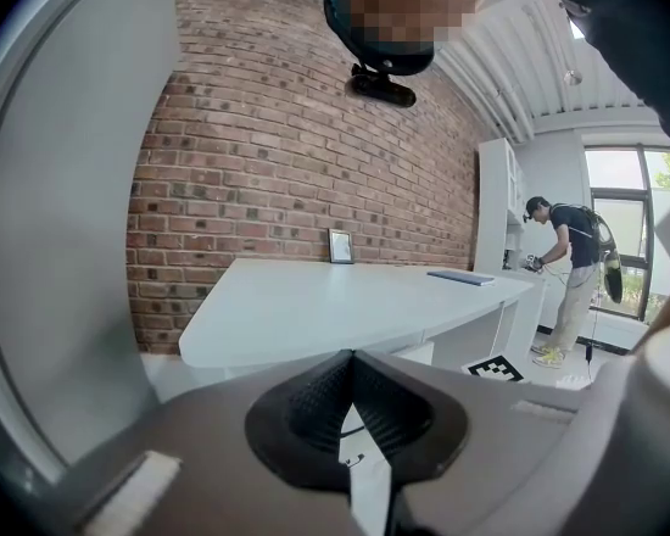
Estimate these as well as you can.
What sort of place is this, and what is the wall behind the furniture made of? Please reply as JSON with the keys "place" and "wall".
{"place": "indoor room, like an office", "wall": "brick"}
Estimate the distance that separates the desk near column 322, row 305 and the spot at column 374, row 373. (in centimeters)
17.1cm
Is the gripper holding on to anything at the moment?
No, nothing.
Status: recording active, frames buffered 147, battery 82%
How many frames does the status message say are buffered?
The status message says 147 frames are buffered.
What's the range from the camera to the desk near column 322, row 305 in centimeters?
25.2cm
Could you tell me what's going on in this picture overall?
A gripper's dark jaws are in the foreground, in front of a white desk with a small framed item and a flat blue object on it. Behind the desk is a brick wall, and on the right someone in a cap and dark top stands near tall windows, working with something in their hands. Part of another person wearing head-mounted gear shows at the top.
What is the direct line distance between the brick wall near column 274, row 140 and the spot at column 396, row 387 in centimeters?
80.1cm
